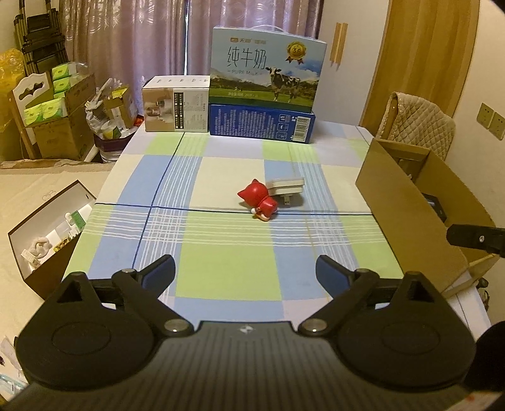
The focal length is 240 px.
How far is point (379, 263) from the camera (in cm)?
35.1
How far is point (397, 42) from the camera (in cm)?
54.5
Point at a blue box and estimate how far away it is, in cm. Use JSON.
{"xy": [262, 122], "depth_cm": 58.3}
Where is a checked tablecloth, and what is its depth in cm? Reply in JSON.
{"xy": [220, 271], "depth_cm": 32.5}
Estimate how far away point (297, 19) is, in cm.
108.6
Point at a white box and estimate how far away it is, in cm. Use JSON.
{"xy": [176, 107], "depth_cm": 55.2}
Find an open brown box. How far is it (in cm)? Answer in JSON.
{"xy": [47, 233], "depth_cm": 58.5}
